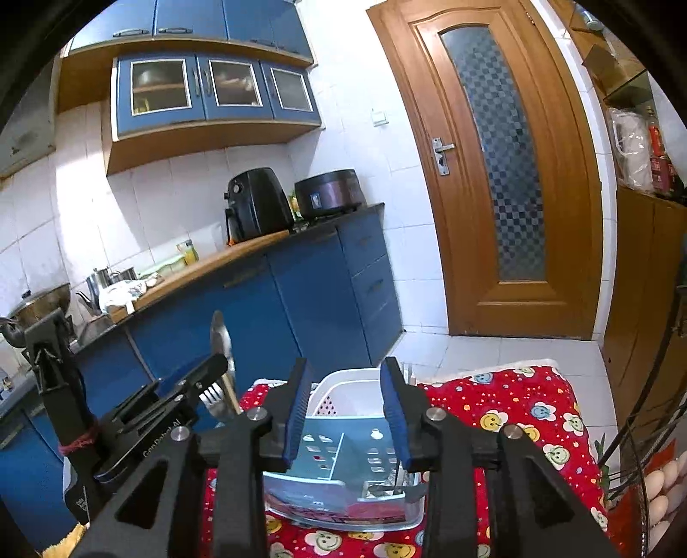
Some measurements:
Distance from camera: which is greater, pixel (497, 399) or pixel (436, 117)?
pixel (436, 117)
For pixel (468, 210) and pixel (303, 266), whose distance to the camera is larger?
pixel (468, 210)
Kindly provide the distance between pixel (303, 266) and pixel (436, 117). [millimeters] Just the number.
901
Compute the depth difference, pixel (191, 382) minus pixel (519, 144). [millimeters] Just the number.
-639
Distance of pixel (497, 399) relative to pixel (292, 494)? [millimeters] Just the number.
291
